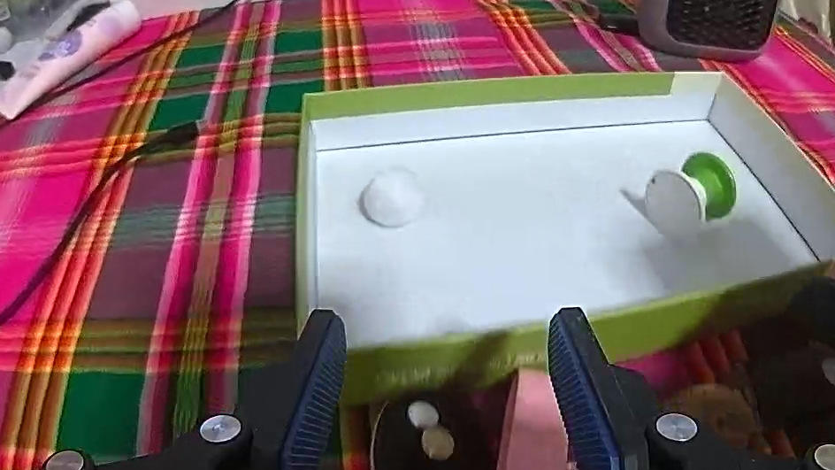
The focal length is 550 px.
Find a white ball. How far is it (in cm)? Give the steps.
Pixel: (394, 199)
Endpoints: (363, 213), (420, 185)
Span in the image = sqrt((420 - 363)^2 + (213 - 185)^2) = 64 px
True span: about 2.7 cm
Distance from the camera = focal length * true span / span in the image = 550 * 2.7 / 64 = 23.2 cm
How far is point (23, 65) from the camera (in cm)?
37.2
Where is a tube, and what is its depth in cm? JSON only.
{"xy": [80, 47], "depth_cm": 34.0}
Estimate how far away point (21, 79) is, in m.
0.31
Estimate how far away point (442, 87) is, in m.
0.26
